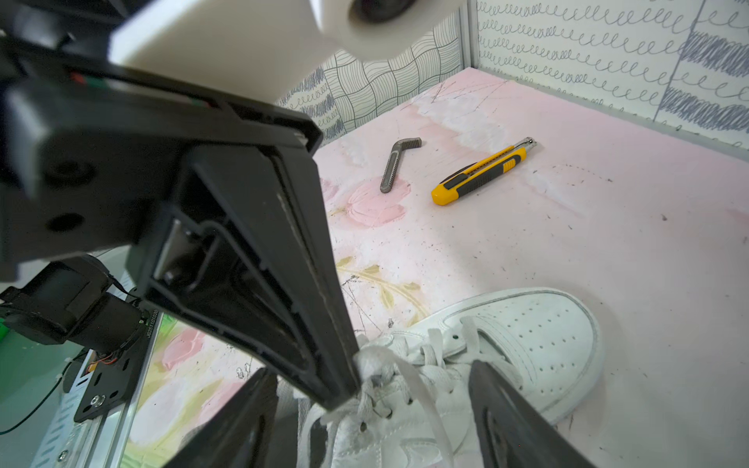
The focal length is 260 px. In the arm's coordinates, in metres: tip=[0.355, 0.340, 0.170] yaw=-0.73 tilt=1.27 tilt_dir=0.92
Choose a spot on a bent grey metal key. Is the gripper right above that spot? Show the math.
Bent grey metal key: pixel (395, 162)
Going straight down, the gripper lands at: (372, 378)
Error right in the picture ≈ 0.002 m
Error up in the picture ≈ 0.355 m
Picture right, in the arm's axes = (cos(yaw), sin(yaw)) = (cos(-0.73), sin(-0.73)) = (0.745, -0.667)
Picture up, in the arm's axes = (-sin(yaw), cos(yaw)) = (0.667, 0.745)
Move = error right · picture right + error up · picture up = 0.002 · (0.745, -0.667) + 0.355 · (0.667, 0.745) = (0.238, 0.263) m
Target = tip + move = (0.355, 0.340) + (0.238, 0.263) = (0.593, 0.603) m
Length of the move = √(0.238² + 0.263²) = 0.355 m
Lined up (within 0.02 m)? 0.355 ≥ 0.02, so no
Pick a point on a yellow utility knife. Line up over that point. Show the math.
Yellow utility knife: pixel (481, 171)
Going straight down, the gripper lands at: (372, 378)
Error right in the picture ≈ 0.115 m
Error up in the picture ≈ 0.264 m
Picture right, in the arm's axes = (cos(yaw), sin(yaw)) = (cos(-0.73), sin(-0.73)) = (0.745, -0.667)
Picture up, in the arm's axes = (-sin(yaw), cos(yaw)) = (0.667, 0.745)
Move = error right · picture right + error up · picture up = 0.115 · (0.745, -0.667) + 0.264 · (0.667, 0.745) = (0.262, 0.120) m
Target = tip + move = (0.355, 0.340) + (0.262, 0.120) = (0.617, 0.460) m
Length of the move = √(0.262² + 0.120²) = 0.288 m
Lined up to begin with (within 0.02 m)? 0.288 ≥ 0.02, so no
